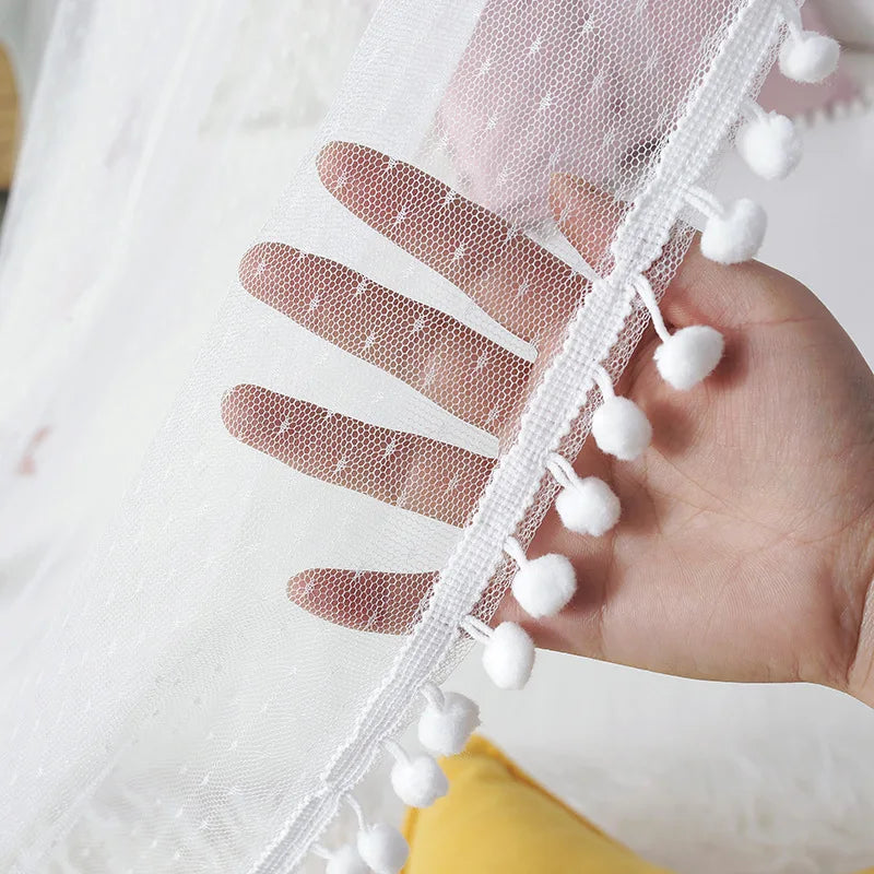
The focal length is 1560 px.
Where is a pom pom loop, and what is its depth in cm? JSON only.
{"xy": [682, 345], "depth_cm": 36.2}
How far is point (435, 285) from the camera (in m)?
0.392
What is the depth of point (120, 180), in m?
0.477
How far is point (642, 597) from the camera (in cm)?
41.6
